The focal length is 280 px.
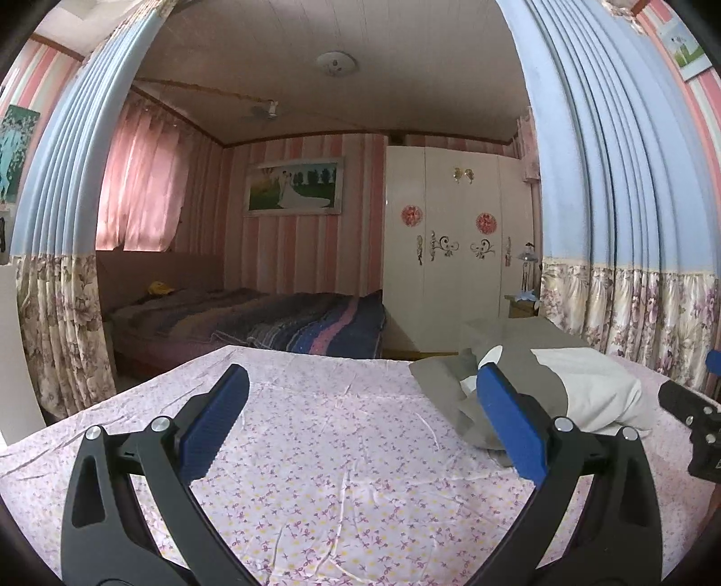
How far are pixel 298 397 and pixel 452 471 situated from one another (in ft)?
0.806

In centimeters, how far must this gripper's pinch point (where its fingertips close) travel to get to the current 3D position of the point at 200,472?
8.8

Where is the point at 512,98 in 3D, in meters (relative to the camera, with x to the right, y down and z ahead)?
(1.476, -1.866, 1.945)

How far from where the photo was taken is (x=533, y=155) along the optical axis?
2159mm

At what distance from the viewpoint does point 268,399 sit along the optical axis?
371 mm

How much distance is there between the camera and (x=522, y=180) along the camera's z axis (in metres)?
2.449

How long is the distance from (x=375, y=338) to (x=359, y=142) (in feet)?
8.744

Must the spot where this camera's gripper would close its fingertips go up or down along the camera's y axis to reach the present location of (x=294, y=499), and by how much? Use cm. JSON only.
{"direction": "down", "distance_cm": 14.6}

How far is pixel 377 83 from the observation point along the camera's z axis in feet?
6.796

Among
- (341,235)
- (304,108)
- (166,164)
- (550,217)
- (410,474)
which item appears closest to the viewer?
(410,474)

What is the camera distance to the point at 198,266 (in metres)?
2.990

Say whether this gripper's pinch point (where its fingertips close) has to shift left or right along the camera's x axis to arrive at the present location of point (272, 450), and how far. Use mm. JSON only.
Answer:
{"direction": "left", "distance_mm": 95}

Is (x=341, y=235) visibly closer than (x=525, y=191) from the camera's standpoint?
No

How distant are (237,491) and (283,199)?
3.488m

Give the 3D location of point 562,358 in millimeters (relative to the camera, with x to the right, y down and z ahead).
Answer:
(294, 101, 320)

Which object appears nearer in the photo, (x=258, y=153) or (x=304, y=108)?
(x=304, y=108)

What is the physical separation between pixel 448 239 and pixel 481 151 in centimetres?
150.5

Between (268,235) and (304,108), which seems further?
(268,235)

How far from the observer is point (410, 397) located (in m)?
0.398

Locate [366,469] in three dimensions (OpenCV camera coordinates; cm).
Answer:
(0.5, 17.8, 23.3)

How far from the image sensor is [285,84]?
2.044 m

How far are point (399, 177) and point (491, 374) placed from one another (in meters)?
2.767

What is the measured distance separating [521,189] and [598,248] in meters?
2.442

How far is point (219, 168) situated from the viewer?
3.262 m

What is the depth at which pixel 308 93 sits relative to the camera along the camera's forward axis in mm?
2238

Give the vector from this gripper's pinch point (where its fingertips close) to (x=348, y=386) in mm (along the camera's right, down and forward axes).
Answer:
(-21, 124, 307)

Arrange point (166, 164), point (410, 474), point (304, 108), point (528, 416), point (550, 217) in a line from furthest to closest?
point (304, 108) > point (166, 164) > point (550, 217) > point (410, 474) > point (528, 416)
